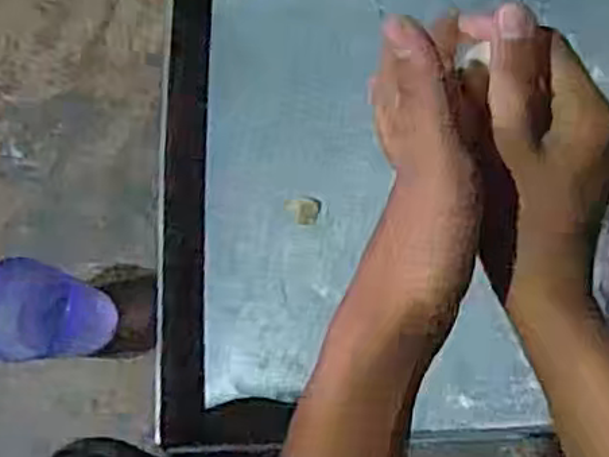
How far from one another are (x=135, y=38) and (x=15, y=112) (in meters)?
0.124

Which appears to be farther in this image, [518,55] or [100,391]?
[100,391]

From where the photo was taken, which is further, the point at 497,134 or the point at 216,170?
the point at 216,170

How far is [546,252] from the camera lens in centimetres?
37.0

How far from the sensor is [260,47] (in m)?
0.787

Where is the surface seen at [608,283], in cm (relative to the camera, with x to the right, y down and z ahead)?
(25.8, 4.8, 70.7)

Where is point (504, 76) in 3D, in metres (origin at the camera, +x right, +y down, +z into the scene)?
(0.088, -0.068, 0.373)

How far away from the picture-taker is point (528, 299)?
37.6 cm

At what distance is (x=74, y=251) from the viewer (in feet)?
2.618

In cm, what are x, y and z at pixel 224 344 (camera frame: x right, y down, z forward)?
(-6.3, 9.6, 75.4)

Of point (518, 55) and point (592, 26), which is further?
point (592, 26)

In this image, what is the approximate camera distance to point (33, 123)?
83.4cm

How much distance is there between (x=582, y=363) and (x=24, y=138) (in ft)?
1.997

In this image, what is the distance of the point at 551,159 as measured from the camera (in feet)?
1.239

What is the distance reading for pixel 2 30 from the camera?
861mm

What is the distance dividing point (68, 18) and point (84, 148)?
0.416ft

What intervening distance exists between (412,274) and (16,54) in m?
0.617

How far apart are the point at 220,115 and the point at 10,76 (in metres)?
0.200

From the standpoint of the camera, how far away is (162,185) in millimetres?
752

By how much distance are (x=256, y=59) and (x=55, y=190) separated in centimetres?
20.9

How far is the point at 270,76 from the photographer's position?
78.3 cm
